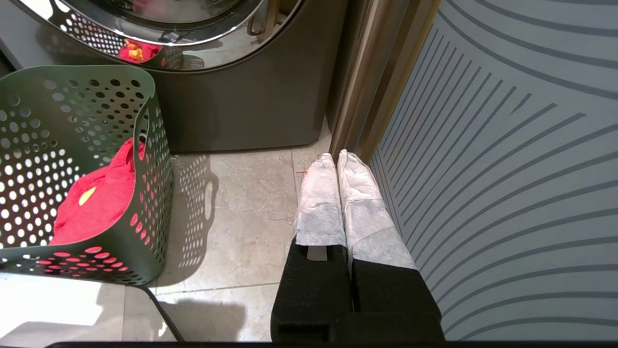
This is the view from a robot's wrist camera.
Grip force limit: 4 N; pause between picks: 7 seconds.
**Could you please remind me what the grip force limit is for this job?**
4 N

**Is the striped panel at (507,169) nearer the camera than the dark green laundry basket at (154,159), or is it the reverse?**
The striped panel

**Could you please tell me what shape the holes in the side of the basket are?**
The holes are rounded, like circles and ovals.

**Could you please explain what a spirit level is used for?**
A spirit level is used to check whether a surface is perfectly horizontal or vertical.

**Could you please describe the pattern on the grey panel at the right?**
Curved and straight darker grey lines

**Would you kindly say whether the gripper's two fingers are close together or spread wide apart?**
The two fingers are close together.

